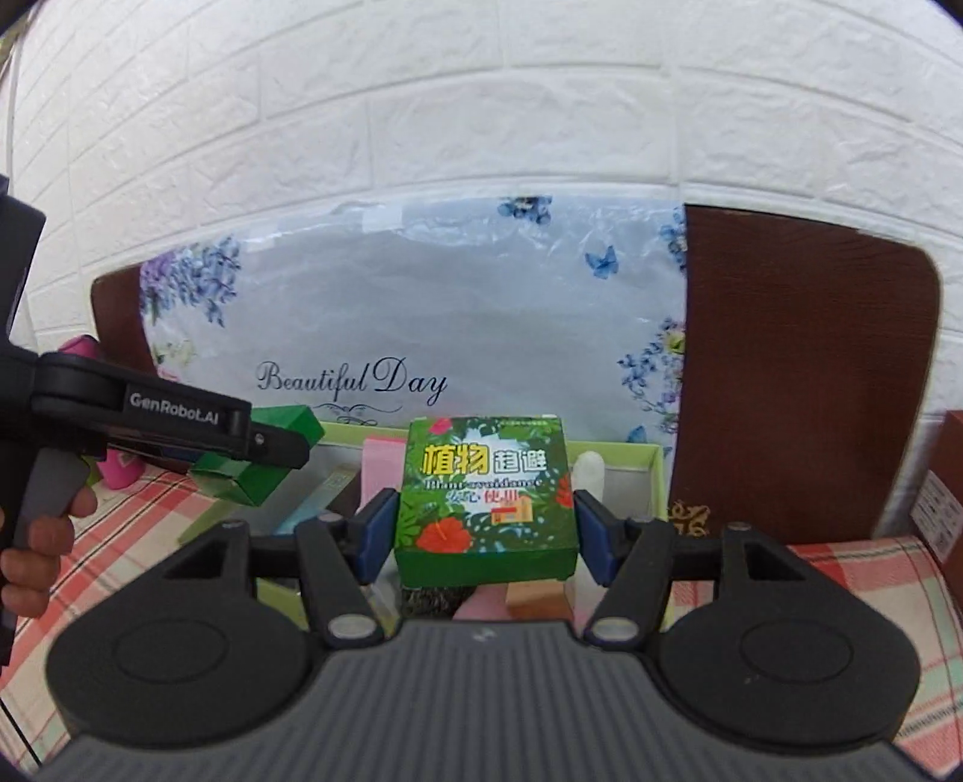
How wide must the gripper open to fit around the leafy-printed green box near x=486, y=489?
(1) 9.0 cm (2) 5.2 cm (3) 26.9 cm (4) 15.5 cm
2

